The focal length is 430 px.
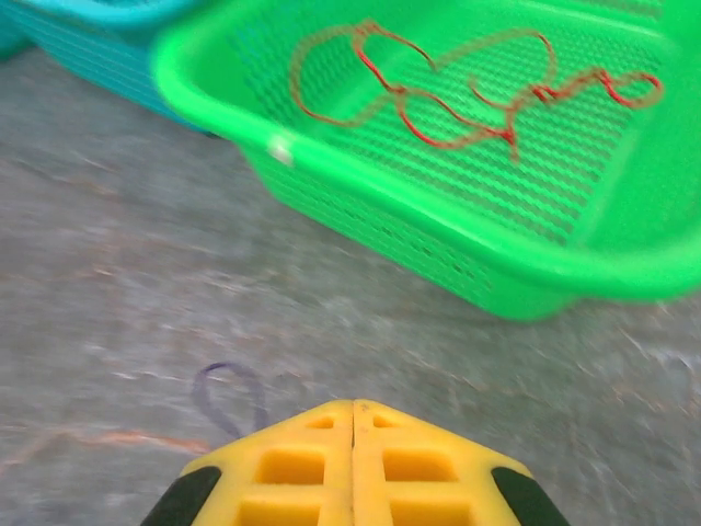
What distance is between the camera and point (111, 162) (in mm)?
309

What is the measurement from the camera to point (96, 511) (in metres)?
0.181

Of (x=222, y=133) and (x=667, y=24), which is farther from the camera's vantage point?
(x=667, y=24)

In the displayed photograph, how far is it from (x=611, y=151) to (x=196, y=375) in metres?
0.283

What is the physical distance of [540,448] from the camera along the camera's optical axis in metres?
0.184

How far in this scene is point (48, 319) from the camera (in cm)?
23.7

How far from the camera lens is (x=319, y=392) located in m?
0.204

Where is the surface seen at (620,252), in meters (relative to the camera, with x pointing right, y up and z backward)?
(0.080, 0.002, -0.127)

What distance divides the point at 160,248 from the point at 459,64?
0.263 m

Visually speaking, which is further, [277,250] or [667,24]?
[667,24]

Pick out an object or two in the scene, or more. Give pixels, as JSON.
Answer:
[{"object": "red-orange cable", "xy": [438, 110]}, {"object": "green basket", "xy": [383, 219]}]

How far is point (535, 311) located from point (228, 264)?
167 millimetres

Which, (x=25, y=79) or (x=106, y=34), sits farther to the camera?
(x=25, y=79)

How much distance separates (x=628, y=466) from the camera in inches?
7.03

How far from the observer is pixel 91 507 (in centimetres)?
18.2

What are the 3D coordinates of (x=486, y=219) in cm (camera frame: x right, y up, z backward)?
(4.2, 1.2, -13.5)

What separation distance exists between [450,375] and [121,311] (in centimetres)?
18.1

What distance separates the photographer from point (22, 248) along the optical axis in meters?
0.267
